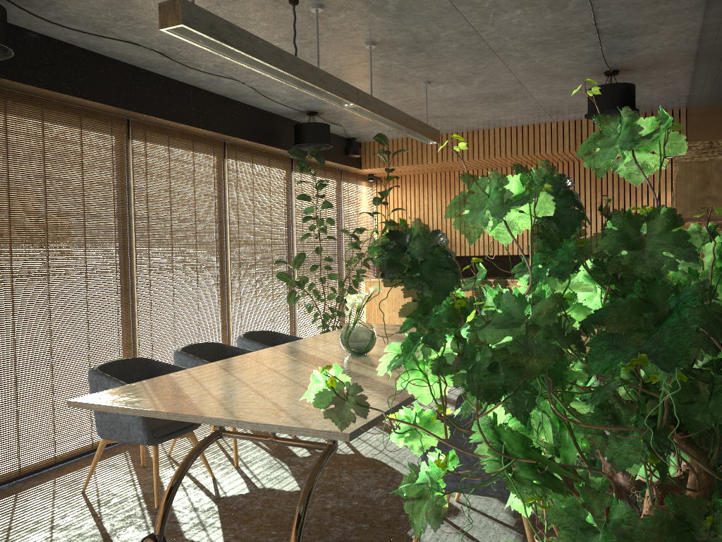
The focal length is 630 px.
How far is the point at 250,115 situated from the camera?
7.35 meters

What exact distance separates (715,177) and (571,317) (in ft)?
7.74

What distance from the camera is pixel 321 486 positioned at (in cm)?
466

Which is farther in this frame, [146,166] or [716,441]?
[146,166]

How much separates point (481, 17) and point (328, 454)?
337 centimetres

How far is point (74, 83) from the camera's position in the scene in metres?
5.14

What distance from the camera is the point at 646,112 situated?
8.25 metres

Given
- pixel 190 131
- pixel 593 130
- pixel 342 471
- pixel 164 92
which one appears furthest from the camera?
pixel 593 130

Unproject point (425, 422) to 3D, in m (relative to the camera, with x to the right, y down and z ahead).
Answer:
(0.11, 0.27, 1.11)

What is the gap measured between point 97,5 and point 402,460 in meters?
4.15

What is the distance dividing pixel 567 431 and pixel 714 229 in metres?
1.42

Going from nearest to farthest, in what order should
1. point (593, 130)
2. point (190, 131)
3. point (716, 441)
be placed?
point (716, 441) < point (190, 131) < point (593, 130)

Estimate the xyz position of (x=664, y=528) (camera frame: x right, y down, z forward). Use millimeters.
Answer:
(280, 237, 577)

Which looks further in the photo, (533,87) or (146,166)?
(533,87)

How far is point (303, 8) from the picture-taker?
176 inches

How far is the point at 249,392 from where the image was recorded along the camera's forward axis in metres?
3.70

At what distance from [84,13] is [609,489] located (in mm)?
4599

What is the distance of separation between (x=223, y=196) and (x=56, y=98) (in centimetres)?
236

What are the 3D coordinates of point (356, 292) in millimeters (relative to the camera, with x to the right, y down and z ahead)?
(-66, 312, 9072)

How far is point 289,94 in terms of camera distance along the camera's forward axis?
6882mm

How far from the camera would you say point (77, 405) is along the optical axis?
355cm

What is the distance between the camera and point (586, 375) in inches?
35.9

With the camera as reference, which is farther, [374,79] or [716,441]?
[374,79]
